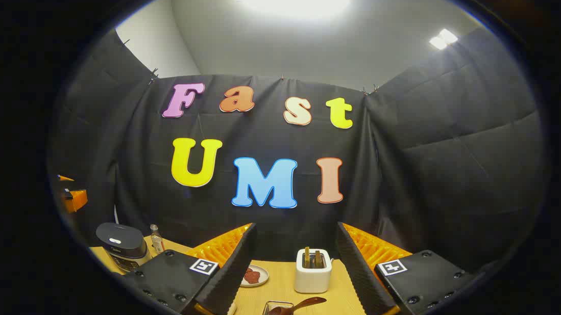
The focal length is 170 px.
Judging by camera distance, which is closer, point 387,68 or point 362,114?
point 362,114

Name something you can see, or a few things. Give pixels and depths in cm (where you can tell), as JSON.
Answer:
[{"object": "bottle", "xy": [156, 238]}, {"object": "plate", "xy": [263, 278], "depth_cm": 50.6}, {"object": "rice cooker", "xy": [121, 245]}, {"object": "spoon", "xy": [300, 305]}]

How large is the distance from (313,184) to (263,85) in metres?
0.88

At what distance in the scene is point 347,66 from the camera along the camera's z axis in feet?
7.30

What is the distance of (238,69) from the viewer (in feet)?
9.22

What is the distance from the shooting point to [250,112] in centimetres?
103.6

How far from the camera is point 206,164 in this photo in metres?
0.87

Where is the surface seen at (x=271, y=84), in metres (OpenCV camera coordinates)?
(-0.080, -0.634, 1.142)

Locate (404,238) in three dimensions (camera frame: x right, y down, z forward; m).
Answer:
(0.649, 0.511, 0.589)

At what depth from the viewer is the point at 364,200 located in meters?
0.89

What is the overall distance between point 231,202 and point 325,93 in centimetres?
112.0

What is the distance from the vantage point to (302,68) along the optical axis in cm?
256.7

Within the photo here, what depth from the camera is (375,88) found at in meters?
1.08

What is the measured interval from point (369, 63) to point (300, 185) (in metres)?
2.62

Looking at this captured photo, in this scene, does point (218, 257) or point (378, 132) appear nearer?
point (218, 257)

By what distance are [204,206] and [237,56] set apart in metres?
2.97

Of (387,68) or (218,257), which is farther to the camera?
(387,68)

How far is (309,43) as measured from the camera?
1933mm
